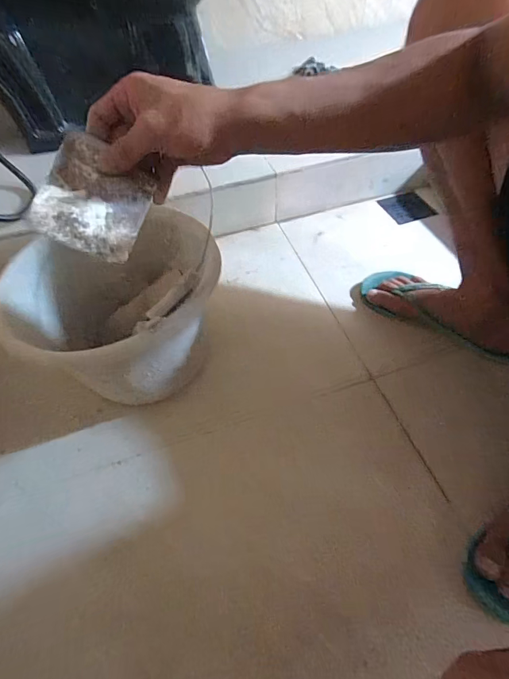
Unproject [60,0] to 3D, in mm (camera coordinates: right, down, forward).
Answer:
(-366, -640, 692)

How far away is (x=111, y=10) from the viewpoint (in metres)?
0.725

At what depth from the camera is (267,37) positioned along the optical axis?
112.6cm

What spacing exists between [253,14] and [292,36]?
0.151 meters

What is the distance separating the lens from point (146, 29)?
2.559ft

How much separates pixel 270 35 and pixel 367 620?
1.440 metres

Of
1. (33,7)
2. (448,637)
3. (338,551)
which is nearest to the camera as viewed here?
(448,637)

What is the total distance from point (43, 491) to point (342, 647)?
41.1cm

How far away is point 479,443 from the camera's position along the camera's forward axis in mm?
500

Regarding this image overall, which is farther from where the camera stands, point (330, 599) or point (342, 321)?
point (342, 321)

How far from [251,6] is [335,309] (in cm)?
100.3

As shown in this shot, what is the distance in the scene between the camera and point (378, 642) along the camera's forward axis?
37.8 centimetres

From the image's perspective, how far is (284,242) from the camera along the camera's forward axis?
0.775 metres

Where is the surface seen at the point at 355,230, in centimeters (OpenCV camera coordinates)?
(21.8, -23.4, 78.9)

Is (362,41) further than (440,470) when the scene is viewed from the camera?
Yes

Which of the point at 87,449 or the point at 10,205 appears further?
the point at 10,205

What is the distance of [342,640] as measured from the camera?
0.382 m

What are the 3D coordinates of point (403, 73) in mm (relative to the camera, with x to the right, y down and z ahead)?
(124, -222, 305)

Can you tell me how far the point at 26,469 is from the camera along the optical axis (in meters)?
0.511

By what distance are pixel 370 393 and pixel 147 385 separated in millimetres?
337

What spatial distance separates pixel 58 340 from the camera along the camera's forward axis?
0.540 meters

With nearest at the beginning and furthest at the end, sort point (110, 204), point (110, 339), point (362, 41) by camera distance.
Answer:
point (110, 204) → point (110, 339) → point (362, 41)

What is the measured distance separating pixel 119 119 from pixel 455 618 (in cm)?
58.0
